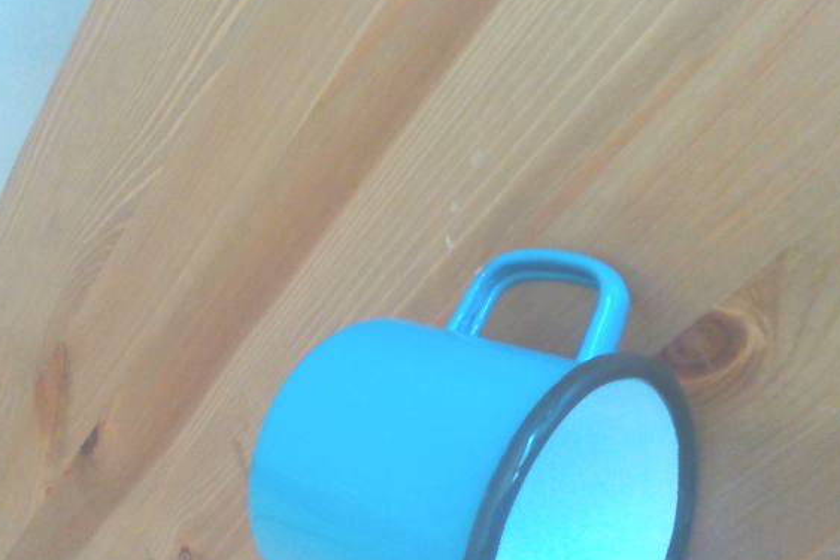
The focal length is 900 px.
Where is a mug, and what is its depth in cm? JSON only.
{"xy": [460, 489], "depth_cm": 18.0}
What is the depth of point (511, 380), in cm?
19.7
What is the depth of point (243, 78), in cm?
33.9
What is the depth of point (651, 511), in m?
0.228
